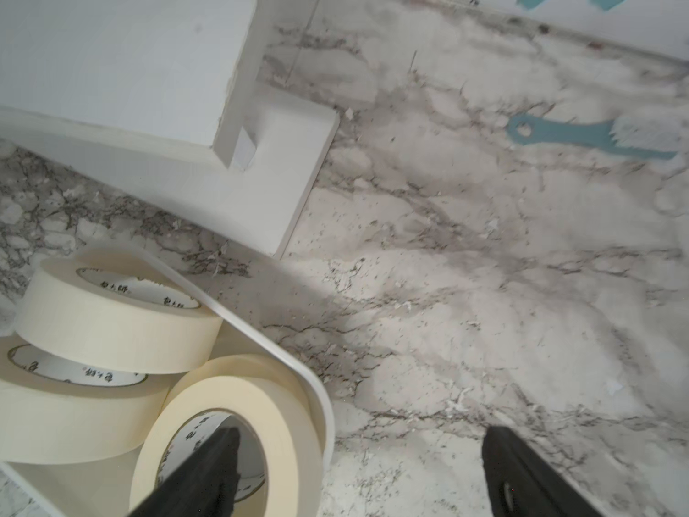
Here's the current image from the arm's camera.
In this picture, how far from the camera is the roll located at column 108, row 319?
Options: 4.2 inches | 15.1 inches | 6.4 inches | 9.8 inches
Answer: 6.4 inches
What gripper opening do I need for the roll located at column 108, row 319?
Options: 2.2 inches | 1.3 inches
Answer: 2.2 inches
